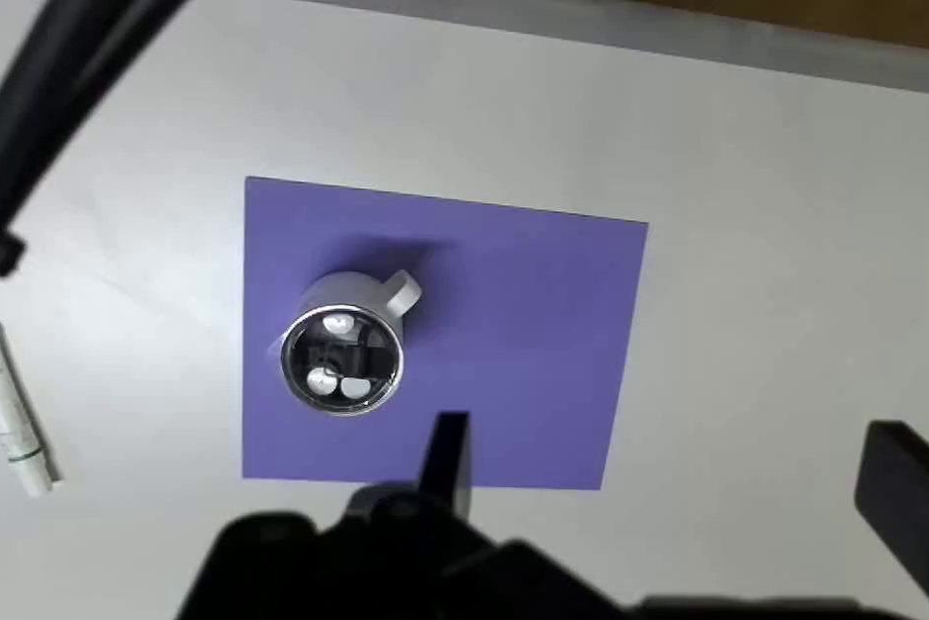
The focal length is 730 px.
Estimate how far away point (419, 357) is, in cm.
62.2
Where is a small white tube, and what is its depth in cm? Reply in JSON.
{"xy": [2, 408], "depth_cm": 56.0}
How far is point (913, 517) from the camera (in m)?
0.138
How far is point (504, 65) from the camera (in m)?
0.551
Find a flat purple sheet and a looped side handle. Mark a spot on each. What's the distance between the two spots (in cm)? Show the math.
Flat purple sheet: at (519, 347), depth ≈ 63.6 cm
Looped side handle: at (403, 293), depth ≈ 52.0 cm
Gap in the image plane ≈ 8.9 cm
Depth gap = 63.6 - 52.0 = 11.6 cm
Total distance = sqrt(gap in the image plane^2 + depth gap^2) = sqrt(8.9^2 + 11.6^2) = 14.6 cm
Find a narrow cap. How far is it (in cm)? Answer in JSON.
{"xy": [36, 480], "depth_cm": 58.7}
